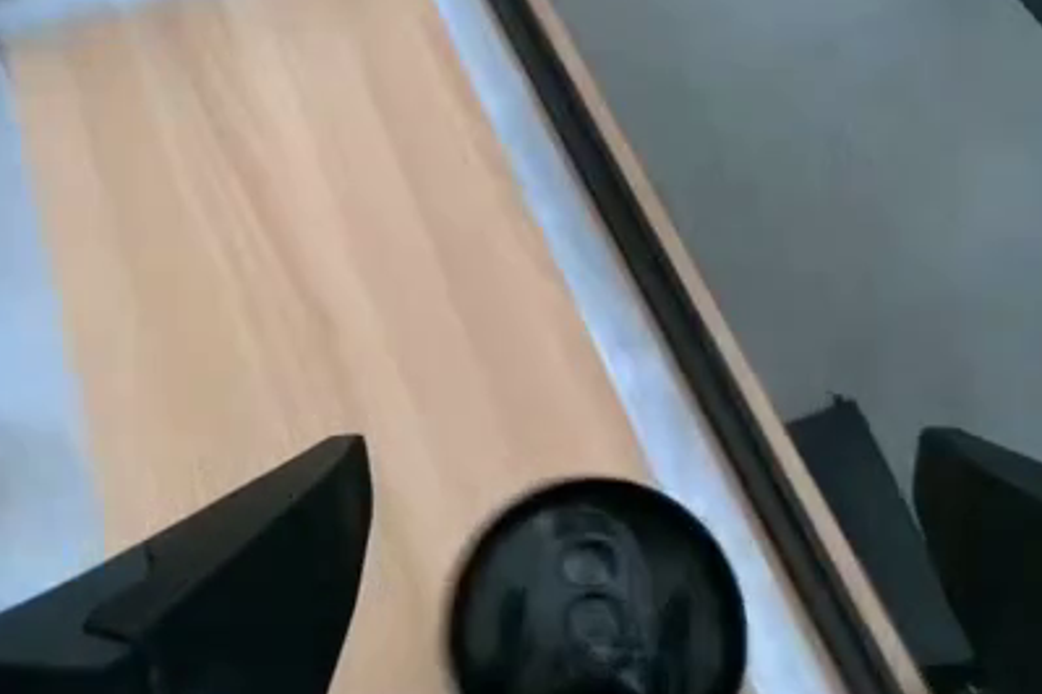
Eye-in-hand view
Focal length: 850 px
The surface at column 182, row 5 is 14 cm above the work surface.
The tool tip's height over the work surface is 34 cm.
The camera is 45 cm above the work surface.
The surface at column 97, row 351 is 14 cm above the work surface.
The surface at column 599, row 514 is 29 cm above the work surface.
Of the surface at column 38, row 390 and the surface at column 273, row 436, the surface at column 273, row 436 is higher.
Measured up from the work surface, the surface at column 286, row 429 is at 14 cm.
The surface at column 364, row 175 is 14 cm above the work surface.
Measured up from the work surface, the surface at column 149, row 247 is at 14 cm.
